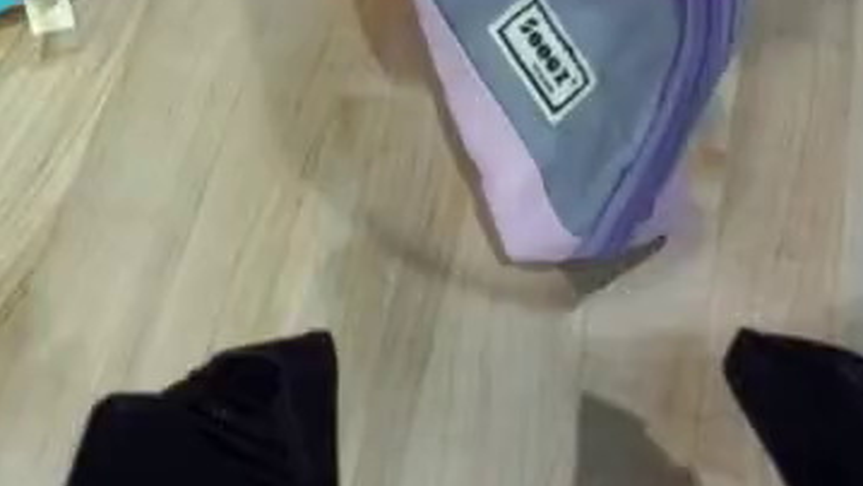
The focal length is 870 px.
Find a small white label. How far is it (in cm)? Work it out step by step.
Position in the image: (546, 63)
Endpoints: (512, 8), (576, 104)
Size in the image = √((576 - 512)² + (104 - 8)²) = 115 px
True size ≈ 3.9 cm
Depth = focal length · true size / size in the image = 870 · 3.9 / 115 = 29.5 cm
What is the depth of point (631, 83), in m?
0.266
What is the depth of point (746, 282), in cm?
31.3
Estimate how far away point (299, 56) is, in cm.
33.3
